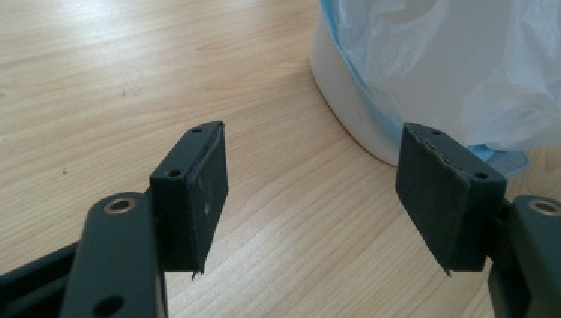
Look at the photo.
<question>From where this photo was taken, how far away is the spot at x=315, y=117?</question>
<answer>283 mm</answer>
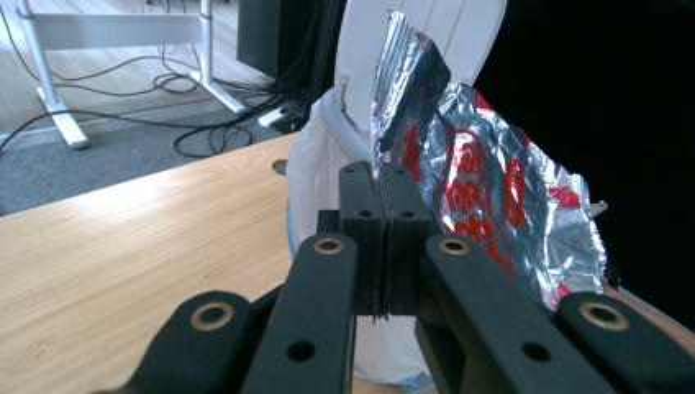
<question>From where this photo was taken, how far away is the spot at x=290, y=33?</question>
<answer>1795 mm</answer>
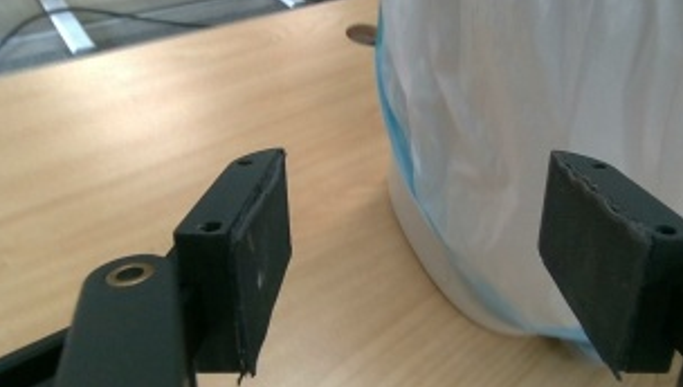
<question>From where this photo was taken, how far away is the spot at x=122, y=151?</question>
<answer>382 mm</answer>
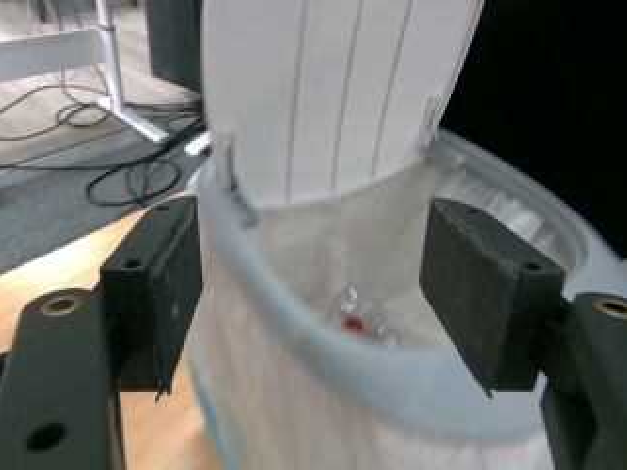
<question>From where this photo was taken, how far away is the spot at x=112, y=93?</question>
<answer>1884 mm</answer>
